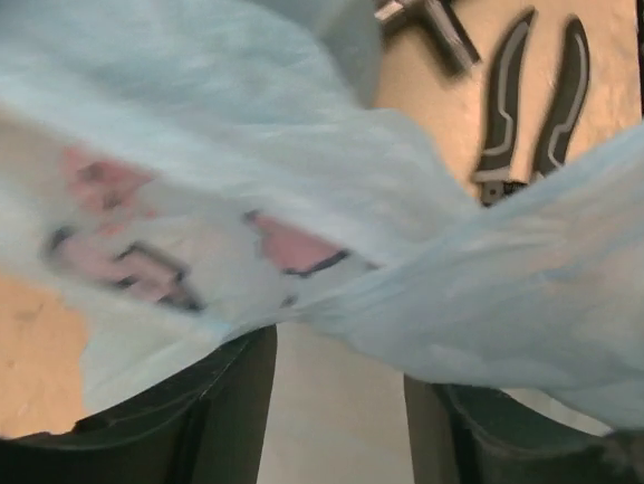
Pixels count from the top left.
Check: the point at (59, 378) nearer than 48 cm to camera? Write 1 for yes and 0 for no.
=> 1
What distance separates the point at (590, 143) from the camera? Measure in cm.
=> 27.3 cm, roughly.
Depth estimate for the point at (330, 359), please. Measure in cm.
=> Its depth is about 27.9 cm.
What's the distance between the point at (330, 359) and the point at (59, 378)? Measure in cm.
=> I'd say 15.5 cm.
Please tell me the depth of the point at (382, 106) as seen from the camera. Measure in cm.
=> Roughly 27.4 cm.
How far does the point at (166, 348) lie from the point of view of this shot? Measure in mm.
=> Around 269 mm.
